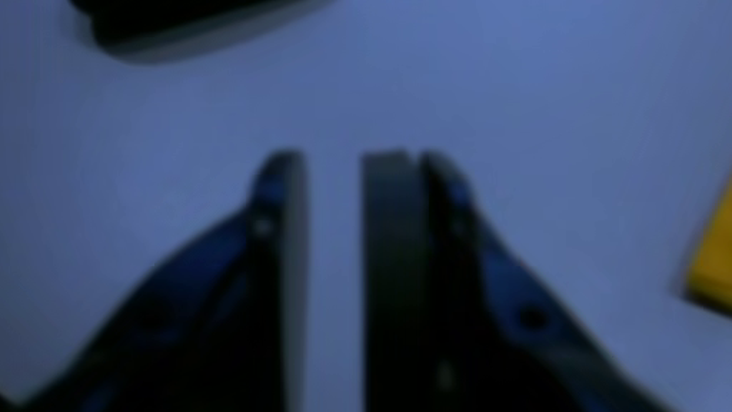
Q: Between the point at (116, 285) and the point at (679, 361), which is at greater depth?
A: point at (116, 285)
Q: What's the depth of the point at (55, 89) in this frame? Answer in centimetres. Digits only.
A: 31.8
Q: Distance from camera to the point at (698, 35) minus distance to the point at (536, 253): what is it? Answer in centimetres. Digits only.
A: 3.6
